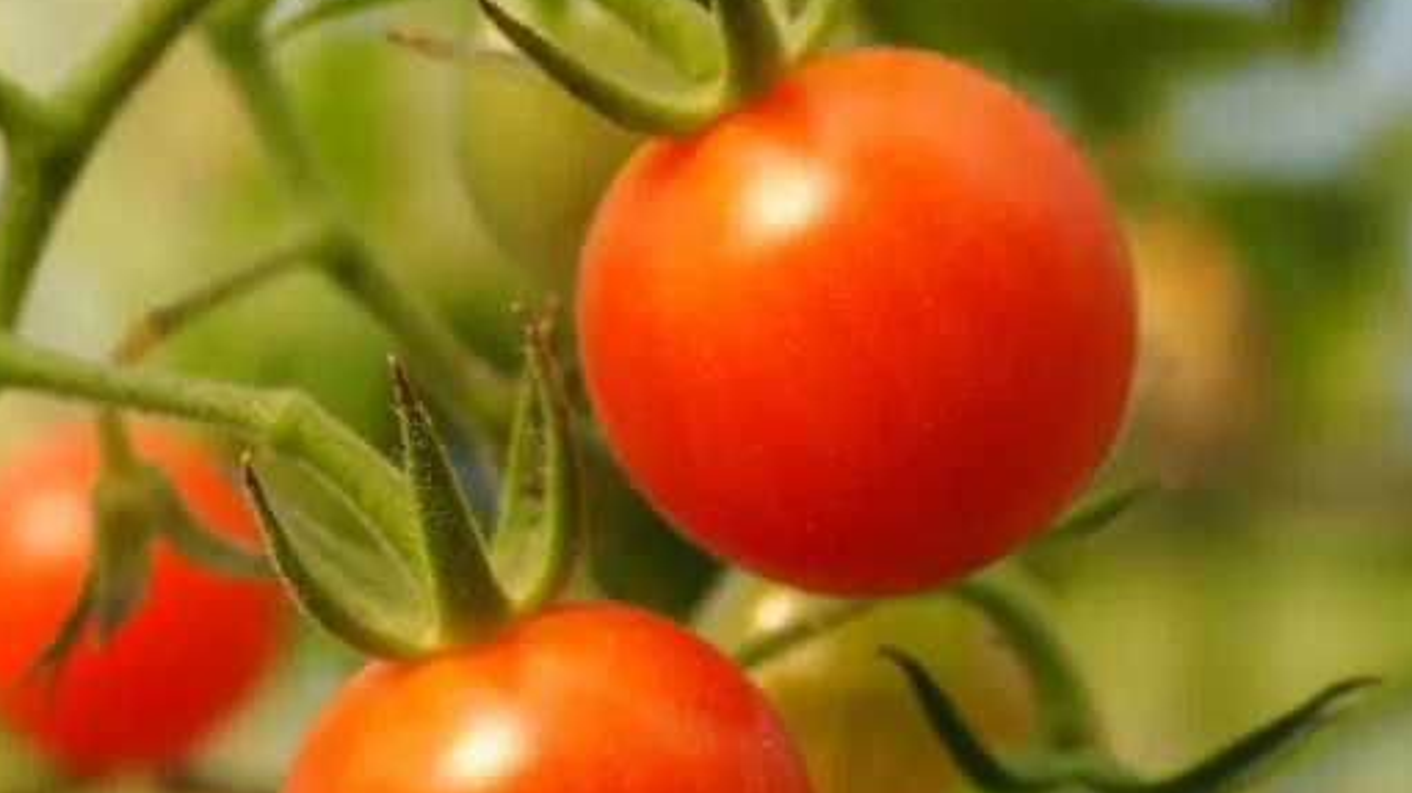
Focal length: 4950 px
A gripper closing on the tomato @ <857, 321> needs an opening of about 3 cm.
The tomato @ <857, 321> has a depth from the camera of 25 cm.
